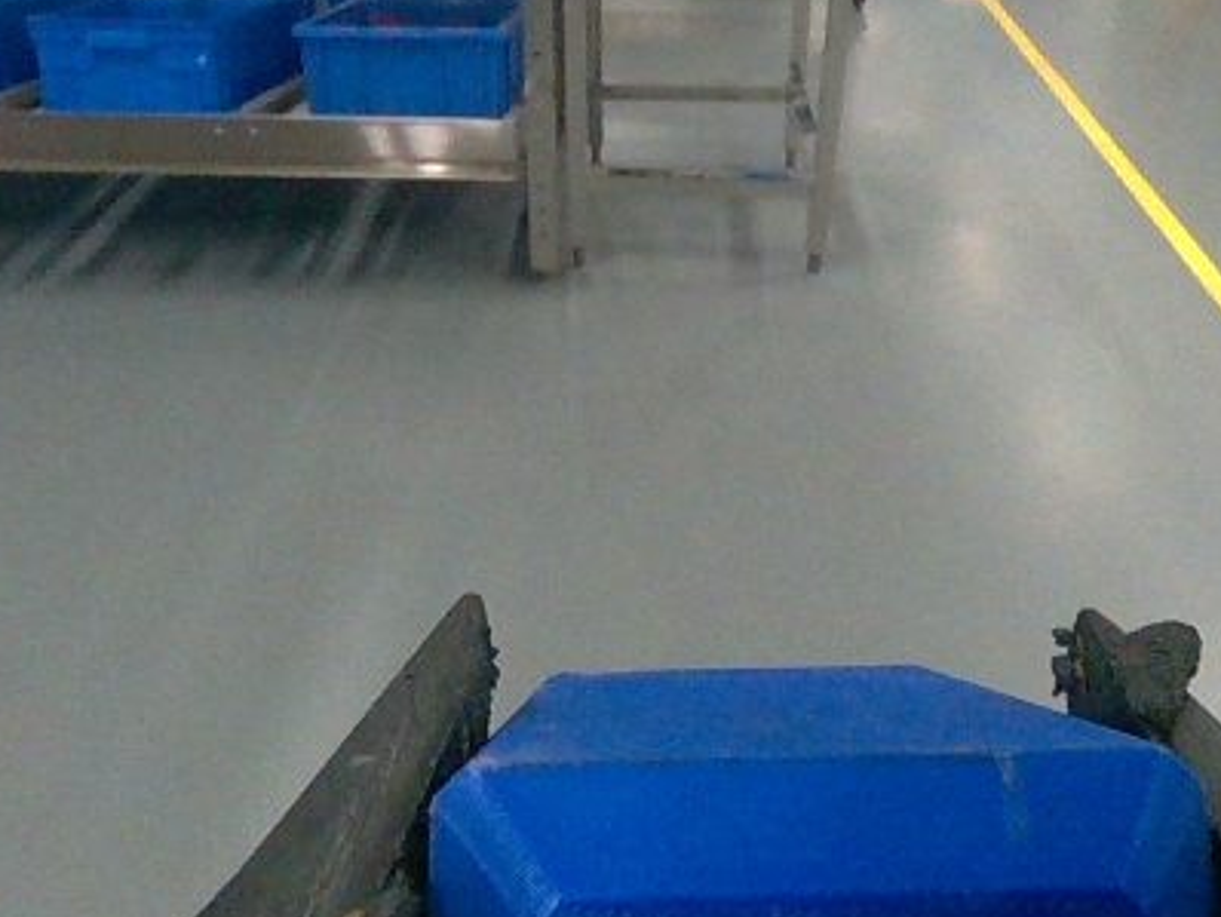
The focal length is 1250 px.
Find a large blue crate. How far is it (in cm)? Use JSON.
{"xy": [710, 878], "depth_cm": 6.2}
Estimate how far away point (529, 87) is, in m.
2.21
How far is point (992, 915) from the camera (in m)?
0.06
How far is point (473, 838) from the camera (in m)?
0.07
